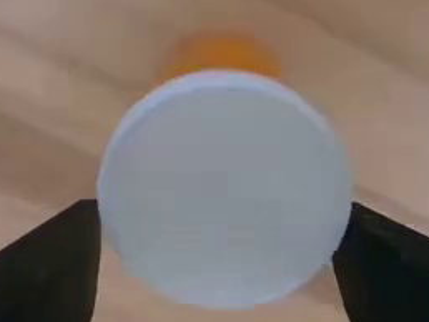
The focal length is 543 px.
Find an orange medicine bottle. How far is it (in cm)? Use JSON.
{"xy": [218, 50], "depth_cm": 15.4}
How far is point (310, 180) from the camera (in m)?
0.092
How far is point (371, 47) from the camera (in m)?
0.152
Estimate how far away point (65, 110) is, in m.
0.164
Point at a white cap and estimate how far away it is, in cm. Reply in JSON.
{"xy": [221, 185], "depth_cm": 9.2}
